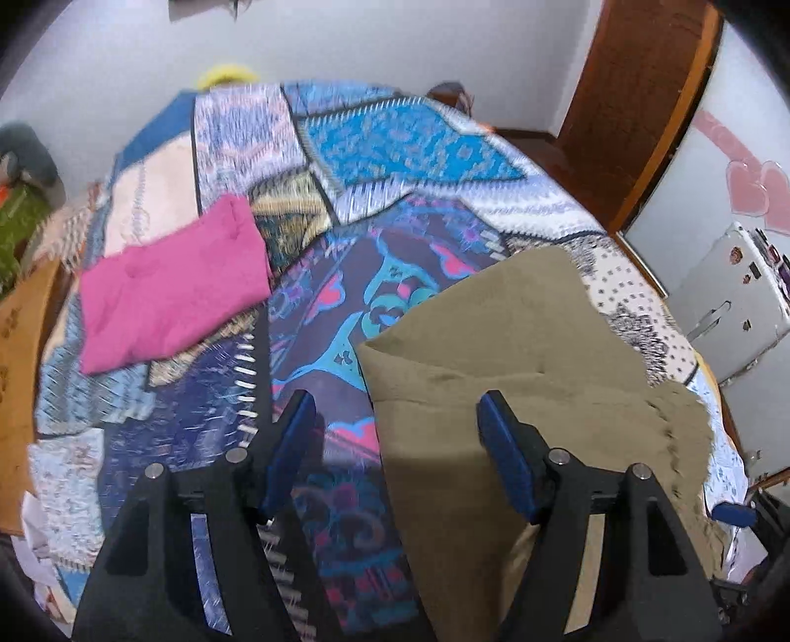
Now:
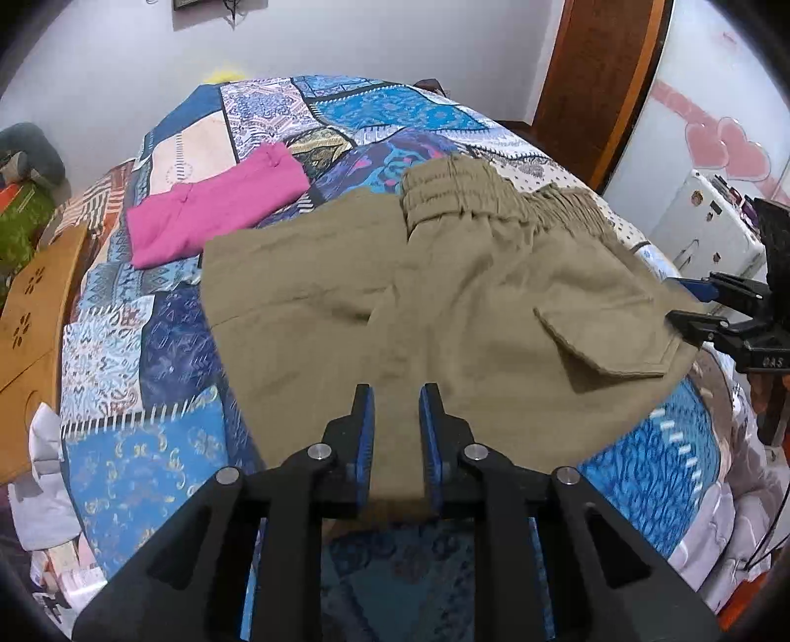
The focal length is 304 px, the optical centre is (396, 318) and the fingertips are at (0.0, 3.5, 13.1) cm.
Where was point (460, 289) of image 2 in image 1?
out of view
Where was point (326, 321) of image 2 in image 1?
out of view
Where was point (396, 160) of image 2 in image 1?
[385, 292]
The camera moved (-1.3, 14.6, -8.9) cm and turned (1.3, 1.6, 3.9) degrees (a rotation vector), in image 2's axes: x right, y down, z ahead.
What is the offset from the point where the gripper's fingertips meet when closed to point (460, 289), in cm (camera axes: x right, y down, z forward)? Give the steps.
Same point in image 1: out of view, so can't triangulate
Depth ≈ 13.9 cm
Right of the camera = (x − centre x) × depth / focal length = (460 − 396) × 13.9 / 304 = 2.9 cm
Down from the camera = (y − centre y) × depth / focal length = (289 − 318) × 13.9 / 304 = -1.3 cm
Offset = (right, down, depth) − fingertips = (2.9, -1.3, 13.9) − (0.0, 3.5, 13.1) = (2.9, -4.8, 0.8) cm
Between the fingers? no
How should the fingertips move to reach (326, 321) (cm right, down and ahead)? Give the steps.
Same point in image 1: out of view, so can't triangulate
Depth ≈ 14.3 cm
Right of the camera = (x − centre x) × depth / focal length = (326 − 396) × 14.3 / 304 = -3.3 cm
Down from the camera = (y − centre y) × depth / focal length = (321 − 318) × 14.3 / 304 = 0.1 cm
Offset = (right, down, depth) − fingertips = (-3.3, 0.1, 14.3) − (0.0, 3.5, 13.1) = (-3.3, -3.4, 1.2) cm
Between the fingers? no
